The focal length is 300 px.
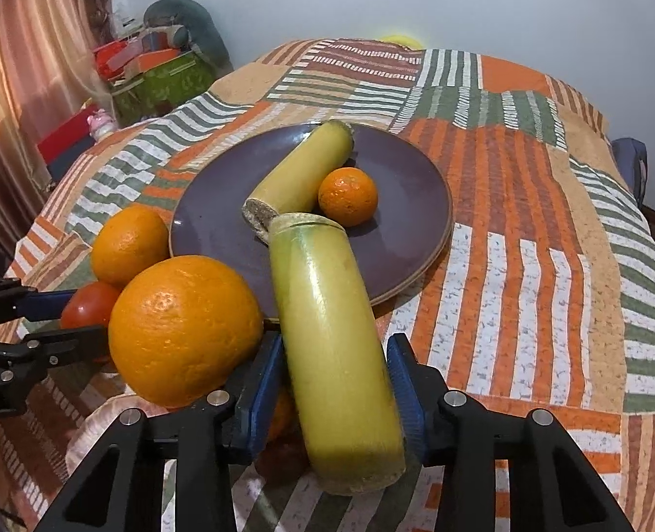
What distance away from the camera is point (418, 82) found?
1.277 feet

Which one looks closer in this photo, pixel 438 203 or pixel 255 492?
pixel 255 492

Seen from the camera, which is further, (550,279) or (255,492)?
(550,279)

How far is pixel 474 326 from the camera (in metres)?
0.146

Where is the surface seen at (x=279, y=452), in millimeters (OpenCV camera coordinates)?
(-21, 80, 111)

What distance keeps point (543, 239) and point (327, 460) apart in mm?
193

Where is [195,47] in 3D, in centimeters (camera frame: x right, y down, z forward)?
(-68.6, -112.9, 114.0)

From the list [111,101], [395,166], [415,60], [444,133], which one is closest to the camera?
[395,166]

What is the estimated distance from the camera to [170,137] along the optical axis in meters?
0.319

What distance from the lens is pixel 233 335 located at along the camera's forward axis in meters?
0.098

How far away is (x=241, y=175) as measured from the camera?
0.761ft

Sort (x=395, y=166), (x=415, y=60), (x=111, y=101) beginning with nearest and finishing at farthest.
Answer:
(x=395, y=166) < (x=415, y=60) < (x=111, y=101)

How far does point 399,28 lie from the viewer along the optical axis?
91.9 centimetres

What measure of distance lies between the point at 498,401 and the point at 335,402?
9.0 cm

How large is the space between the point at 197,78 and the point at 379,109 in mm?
1434

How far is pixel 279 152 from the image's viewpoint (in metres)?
0.244

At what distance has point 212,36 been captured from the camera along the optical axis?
110.7 centimetres

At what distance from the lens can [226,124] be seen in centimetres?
34.0

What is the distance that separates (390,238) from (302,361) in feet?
0.346

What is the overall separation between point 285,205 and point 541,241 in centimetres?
17.3

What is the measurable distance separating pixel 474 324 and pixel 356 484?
0.104 meters

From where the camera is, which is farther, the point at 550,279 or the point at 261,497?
the point at 550,279

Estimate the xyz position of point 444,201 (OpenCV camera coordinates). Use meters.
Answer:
(0.075, -0.041, 0.180)
